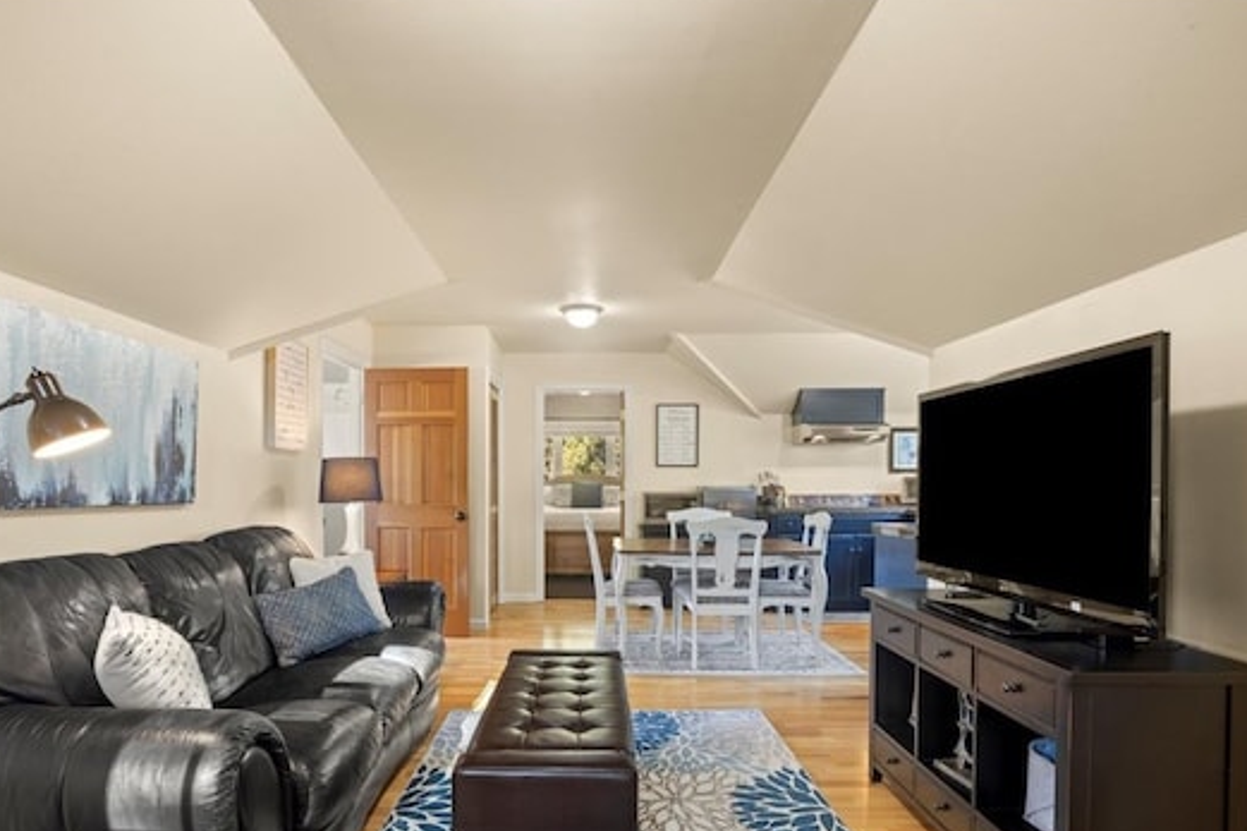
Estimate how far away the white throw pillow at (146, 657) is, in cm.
211.7
